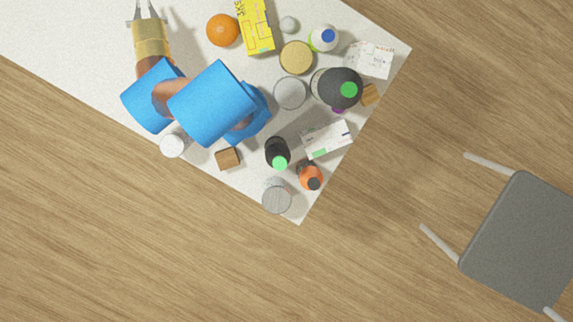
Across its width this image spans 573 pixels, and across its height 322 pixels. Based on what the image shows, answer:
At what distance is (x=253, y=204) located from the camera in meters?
2.152

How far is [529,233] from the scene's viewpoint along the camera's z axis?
1.760 m

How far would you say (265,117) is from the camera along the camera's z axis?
3.606 feet

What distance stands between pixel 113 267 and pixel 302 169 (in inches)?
54.58

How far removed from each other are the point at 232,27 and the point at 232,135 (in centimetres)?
25.7

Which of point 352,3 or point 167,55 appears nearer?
point 167,55

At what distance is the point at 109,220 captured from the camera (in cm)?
212.7

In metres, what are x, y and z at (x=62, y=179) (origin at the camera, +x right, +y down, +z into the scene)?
(-0.967, 0.082, 2.082)

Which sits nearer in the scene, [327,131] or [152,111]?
[152,111]

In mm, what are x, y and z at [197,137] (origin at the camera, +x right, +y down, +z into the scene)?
(-148, -40, 804)

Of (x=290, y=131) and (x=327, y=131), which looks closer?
(x=327, y=131)

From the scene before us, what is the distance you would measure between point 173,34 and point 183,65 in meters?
0.077

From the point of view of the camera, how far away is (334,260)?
2.225 m

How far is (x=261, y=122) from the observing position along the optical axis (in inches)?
43.53

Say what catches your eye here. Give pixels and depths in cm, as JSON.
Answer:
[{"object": "box", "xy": [325, 137], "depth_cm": 116.9}, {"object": "bottle", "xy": [337, 87], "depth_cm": 94.9}, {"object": "can", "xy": [290, 92], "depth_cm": 118.8}]

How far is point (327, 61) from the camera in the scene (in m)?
1.214

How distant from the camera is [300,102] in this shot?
1194 millimetres

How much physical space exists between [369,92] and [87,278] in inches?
64.26
